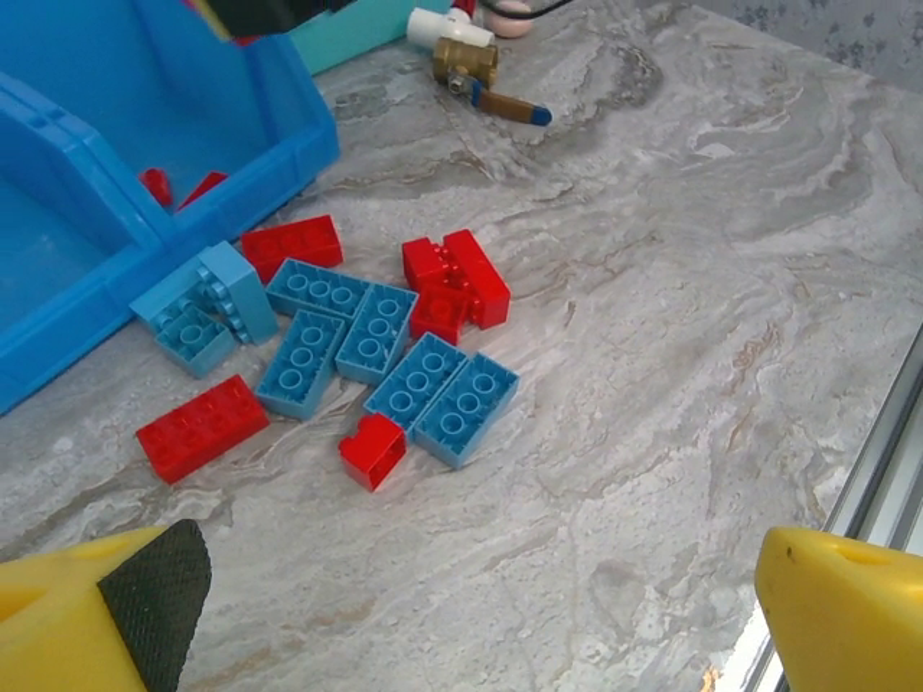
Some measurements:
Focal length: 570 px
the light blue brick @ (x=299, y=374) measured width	3.7 centimetres
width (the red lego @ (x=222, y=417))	3.6 centimetres
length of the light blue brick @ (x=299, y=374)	6.7 centimetres
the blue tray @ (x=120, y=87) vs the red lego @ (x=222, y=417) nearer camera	The red lego
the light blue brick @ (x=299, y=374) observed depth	33.4 centimetres
